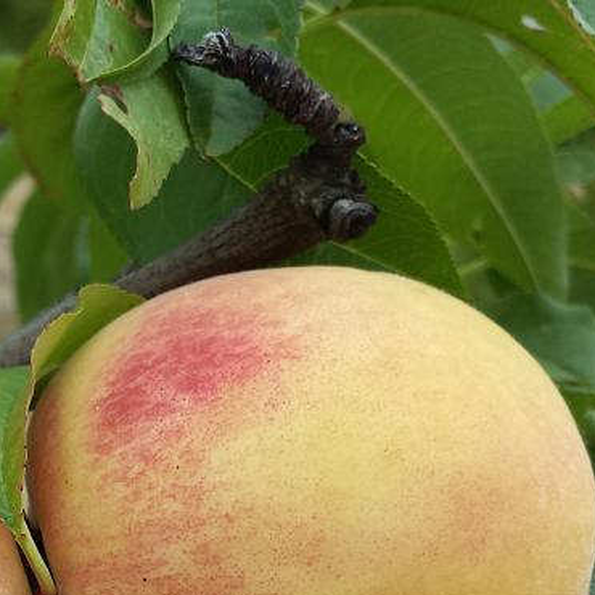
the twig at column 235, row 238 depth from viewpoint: 29.0 cm
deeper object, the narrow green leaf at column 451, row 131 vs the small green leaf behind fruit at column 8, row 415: the narrow green leaf
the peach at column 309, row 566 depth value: 24.1 cm
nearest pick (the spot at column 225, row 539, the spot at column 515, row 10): the spot at column 225, row 539
